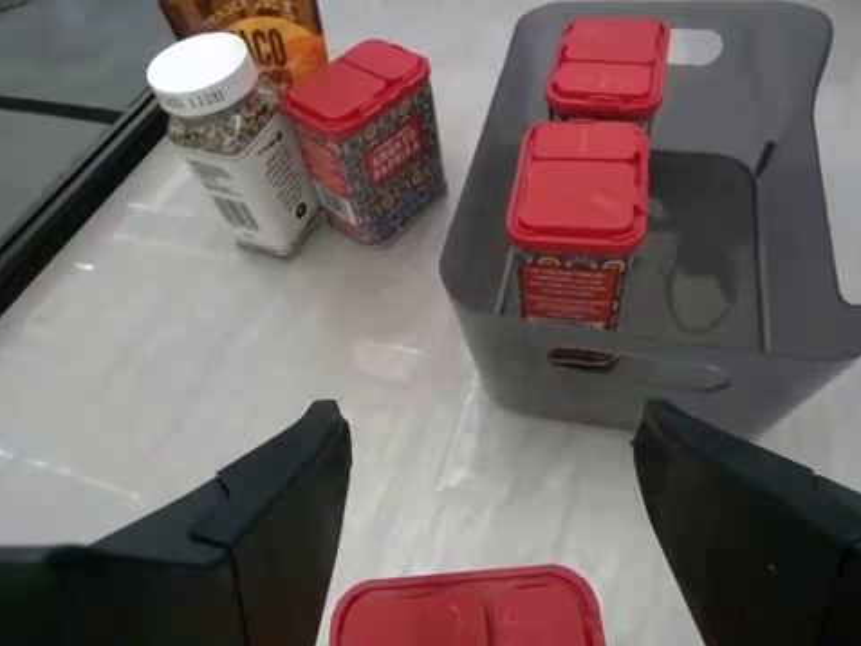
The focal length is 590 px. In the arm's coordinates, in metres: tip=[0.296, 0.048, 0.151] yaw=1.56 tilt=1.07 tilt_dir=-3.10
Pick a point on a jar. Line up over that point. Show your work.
Jar: at (233, 138)
Spot straight below the gripper: (508, 642)
Offset right in the image ≈ -0.115 m
Offset up in the image ≈ 0.206 m
Image right, in the arm's axes = (cos(yaw), sin(yaw)) = (cos(1.56), sin(1.56)) = (0.011, 1.000)
Image up, in the arm's axes = (-sin(yaw), cos(yaw)) = (-1.000, 0.011)
Move = offset right × image right + offset up × image up = -0.115 × (0.011, 1.000) + 0.206 × (-1.000, 0.011) = (-0.207, -0.113) m
New position = tip + move = (0.296, 0.048) + (-0.207, -0.113) = (0.089, -0.065) m
Distance to move = √((-0.207)² + (-0.113)²) = 0.236 m
Lined up already (within 0.02 m)? 0.236 ≥ 0.02, so no
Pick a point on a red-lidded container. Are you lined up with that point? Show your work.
Red-lidded container: at (361, 109)
Spot straight below the gripper: (508, 642)
Offset right in the image ≈ -0.052 m
Offset up in the image ≈ 0.218 m
Image right, in the arm's axes = (cos(yaw), sin(yaw)) = (cos(1.56), sin(1.56)) = (0.011, 1.000)
Image up, in the arm's axes = (-sin(yaw), cos(yaw)) = (-1.000, 0.011)
Move = offset right × image right + offset up × image up = -0.052 × (0.011, 1.000) + 0.218 × (-1.000, 0.011) = (-0.219, -0.050) m
New position = tip + move = (0.296, 0.048) + (-0.219, -0.050) = (0.077, -0.002) m
Distance to move = √((-0.219)² + (-0.050)²) = 0.225 m
Lined up (within 0.02 m)? 0.225 ≥ 0.02, so no
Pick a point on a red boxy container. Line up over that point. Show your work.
Red boxy container: at (526, 607)
Spot straight below the gripper: (508, 642)
Offset right in the image ≈ 0.005 m
Offset up in the image ≈ -0.016 m (measured parallel to the ground, though from here the point appears above the landing spot)
Image right, in the arm's axes = (cos(yaw), sin(yaw)) = (cos(1.56), sin(1.56)) = (0.011, 1.000)
Image up, in the arm's axes = (-sin(yaw), cos(yaw)) = (-1.000, 0.011)
Move = offset right × image right + offset up × image up = 0.005 × (0.011, 1.000) + (-0.016) × (-1.000, 0.011) = (0.016, 0.005) m
New position = tip + move = (0.296, 0.048) + (0.016, 0.005) = (0.312, 0.053) m
Distance to move = √(0.016² + 0.005²) = 0.017 m
Lined up already (within 0.02 m)? 0.017 < 0.02, so yes
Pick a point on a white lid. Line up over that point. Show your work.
White lid: at (204, 71)
Spot straight below the gripper: (508, 642)
Offset right in the image ≈ -0.120 m
Offset up in the image ≈ 0.215 m
Image right, in the arm's axes = (cos(yaw), sin(yaw)) = (cos(1.56), sin(1.56)) = (0.011, 1.000)
Image up, in the arm's axes = (-sin(yaw), cos(yaw)) = (-1.000, 0.011)
Move = offset right × image right + offset up × image up = -0.120 × (0.011, 1.000) + 0.215 × (-1.000, 0.011) = (-0.216, -0.118) m
New position = tip + move = (0.296, 0.048) + (-0.216, -0.118) = (0.080, -0.070) m
Distance to move = √((-0.216)² + (-0.118)²) = 0.246 m
Lined up already (within 0.02 m)? 0.246 ≥ 0.02, so no
